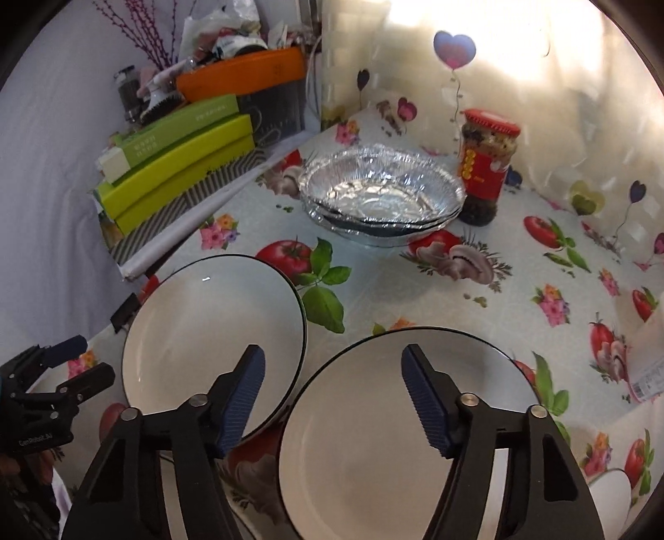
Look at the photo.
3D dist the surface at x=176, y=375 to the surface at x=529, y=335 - 32.3 centimetres
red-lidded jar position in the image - x=485, y=165
